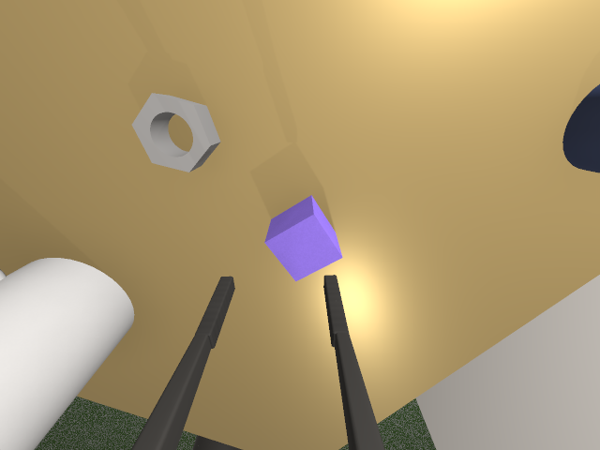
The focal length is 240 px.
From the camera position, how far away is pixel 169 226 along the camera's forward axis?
154mm

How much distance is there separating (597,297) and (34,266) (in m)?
0.70

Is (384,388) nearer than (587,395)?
Yes

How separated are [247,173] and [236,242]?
0.05 m

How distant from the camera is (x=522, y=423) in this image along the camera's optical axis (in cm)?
38.3

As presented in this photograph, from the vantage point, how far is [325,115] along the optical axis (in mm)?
126

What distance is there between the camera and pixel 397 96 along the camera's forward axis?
0.12 meters

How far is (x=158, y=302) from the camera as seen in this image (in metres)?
0.18

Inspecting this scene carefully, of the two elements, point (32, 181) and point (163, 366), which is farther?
point (163, 366)

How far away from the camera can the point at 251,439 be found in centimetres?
26.6

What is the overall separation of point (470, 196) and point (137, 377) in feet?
1.01

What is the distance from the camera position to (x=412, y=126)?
128 mm

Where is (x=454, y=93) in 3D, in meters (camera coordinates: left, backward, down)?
(-0.079, -0.121, -0.067)

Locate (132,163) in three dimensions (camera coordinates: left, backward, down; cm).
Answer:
(9.6, -13.7, -3.5)

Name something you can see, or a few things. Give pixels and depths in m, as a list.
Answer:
- nut (159, 136): 0.122 m
- cube (303, 239): 0.124 m

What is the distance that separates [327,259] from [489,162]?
0.11 meters

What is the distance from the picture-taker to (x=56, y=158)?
0.14m
